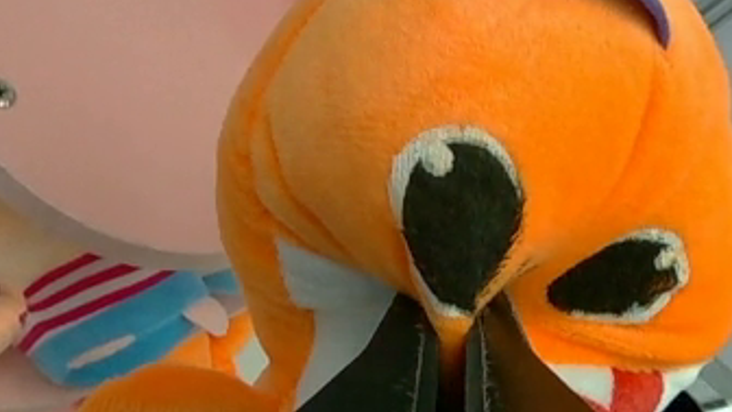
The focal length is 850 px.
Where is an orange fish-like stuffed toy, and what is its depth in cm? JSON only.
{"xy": [486, 112], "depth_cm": 11.9}
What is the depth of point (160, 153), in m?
0.340
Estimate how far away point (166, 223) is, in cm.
32.5
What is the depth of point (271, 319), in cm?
14.5
